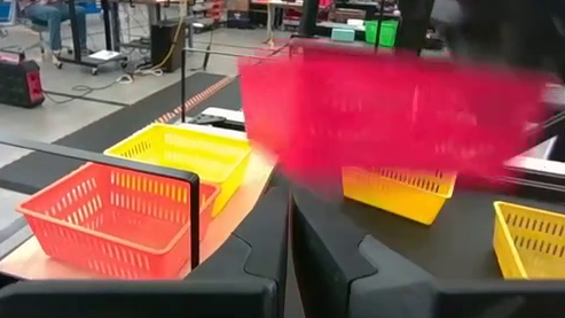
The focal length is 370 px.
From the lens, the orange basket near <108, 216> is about 16.6 inches away.
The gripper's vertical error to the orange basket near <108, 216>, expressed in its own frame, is 6.8 inches down.
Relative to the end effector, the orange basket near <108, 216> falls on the left.
